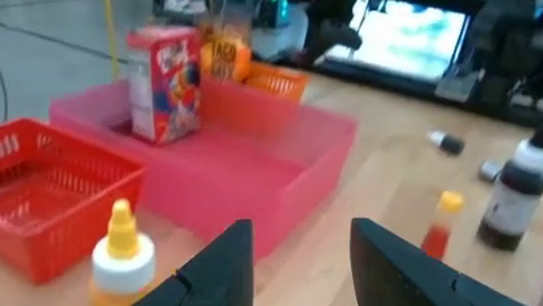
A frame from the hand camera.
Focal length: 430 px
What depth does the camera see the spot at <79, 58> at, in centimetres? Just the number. 322.3
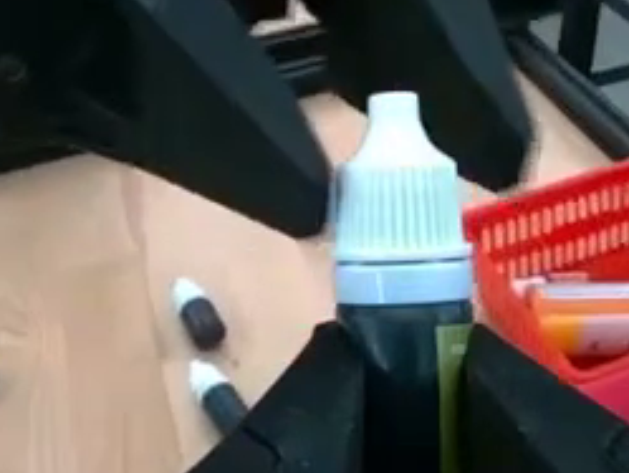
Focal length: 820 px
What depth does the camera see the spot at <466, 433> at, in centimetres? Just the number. 9.1
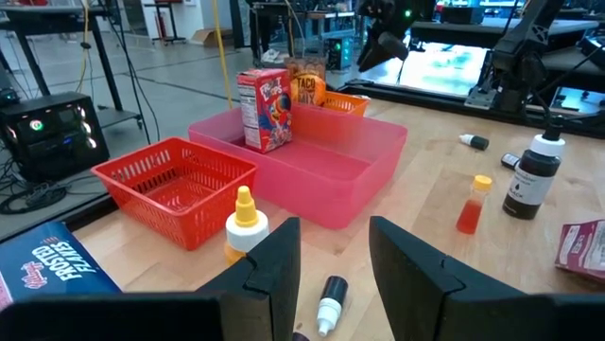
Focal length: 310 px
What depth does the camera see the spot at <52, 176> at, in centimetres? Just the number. 196.1
